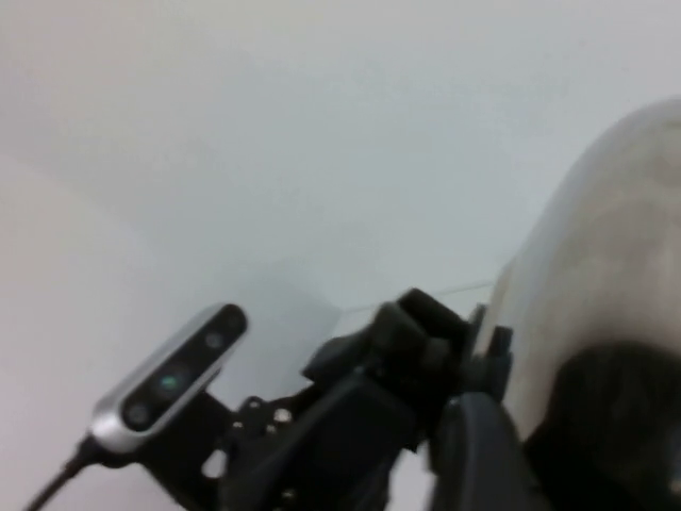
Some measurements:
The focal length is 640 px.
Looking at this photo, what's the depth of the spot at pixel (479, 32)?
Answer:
Around 52cm
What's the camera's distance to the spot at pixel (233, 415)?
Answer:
Around 28cm
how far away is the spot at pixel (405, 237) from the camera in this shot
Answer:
Around 86cm
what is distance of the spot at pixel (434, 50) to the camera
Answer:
Around 55cm
